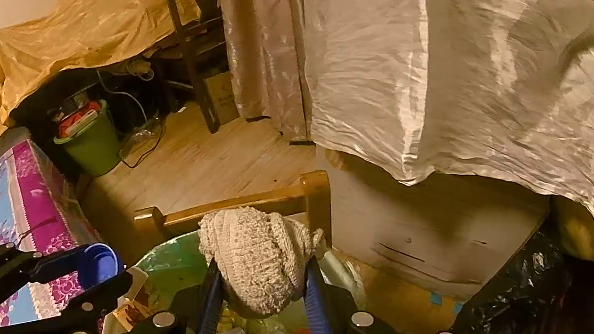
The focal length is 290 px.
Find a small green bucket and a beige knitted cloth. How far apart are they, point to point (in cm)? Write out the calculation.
Small green bucket: at (94, 147), depth ≈ 124.8 cm
Beige knitted cloth: at (262, 253), depth ≈ 11.1 cm
Offset in the image plane ≈ 86.1 cm
Depth offset = 124.8 - 11.1 = 113.7 cm
Straight-line distance = sqrt(offset in the image plane^2 + depth offset^2) = sqrt(86.1^2 + 113.7^2) = 142.6 cm
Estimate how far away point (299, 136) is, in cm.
118.5
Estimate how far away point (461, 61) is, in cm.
23.3
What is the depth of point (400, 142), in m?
0.25
